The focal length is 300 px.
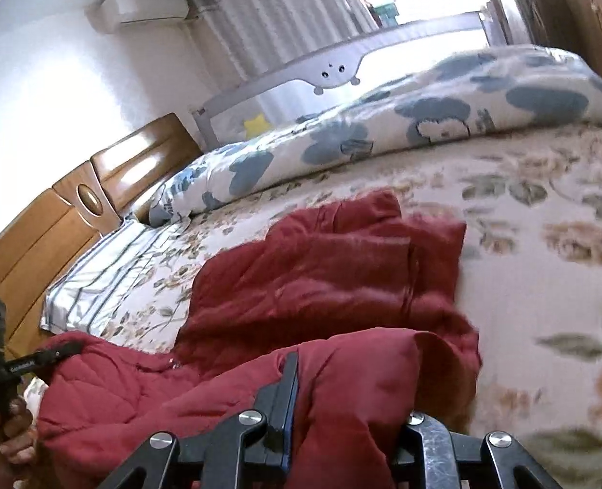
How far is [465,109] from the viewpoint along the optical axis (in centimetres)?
69.2

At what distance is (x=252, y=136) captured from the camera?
69.26 inches

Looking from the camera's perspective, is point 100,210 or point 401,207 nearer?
point 401,207

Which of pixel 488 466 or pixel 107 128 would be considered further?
pixel 107 128

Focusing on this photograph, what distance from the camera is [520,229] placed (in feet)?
1.199

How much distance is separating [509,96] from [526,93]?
0.060 metres

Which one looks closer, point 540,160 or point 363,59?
point 540,160

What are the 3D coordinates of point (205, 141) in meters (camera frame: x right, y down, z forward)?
(-0.649, -0.708, 1.852)

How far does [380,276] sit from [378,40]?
1419 millimetres

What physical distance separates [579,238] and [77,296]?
1.421 meters

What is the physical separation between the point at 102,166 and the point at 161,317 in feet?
3.609

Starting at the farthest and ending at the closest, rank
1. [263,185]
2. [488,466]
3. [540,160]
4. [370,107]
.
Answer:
1. [263,185]
2. [370,107]
3. [540,160]
4. [488,466]

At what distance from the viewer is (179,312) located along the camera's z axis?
64.2cm

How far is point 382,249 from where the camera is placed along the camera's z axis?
339 millimetres

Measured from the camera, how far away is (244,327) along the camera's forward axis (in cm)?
37.2

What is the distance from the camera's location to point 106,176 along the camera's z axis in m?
1.270

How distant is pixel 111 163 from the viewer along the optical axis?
1.310m

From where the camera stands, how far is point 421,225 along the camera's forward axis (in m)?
0.369

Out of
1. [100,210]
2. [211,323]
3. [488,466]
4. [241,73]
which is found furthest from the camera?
[241,73]

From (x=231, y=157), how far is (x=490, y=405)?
47.56 inches

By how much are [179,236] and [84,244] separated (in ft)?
1.658

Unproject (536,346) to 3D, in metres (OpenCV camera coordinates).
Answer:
(0.236, 0.095, 0.214)

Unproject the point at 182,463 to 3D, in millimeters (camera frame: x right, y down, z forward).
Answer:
(-34, 58, 60)
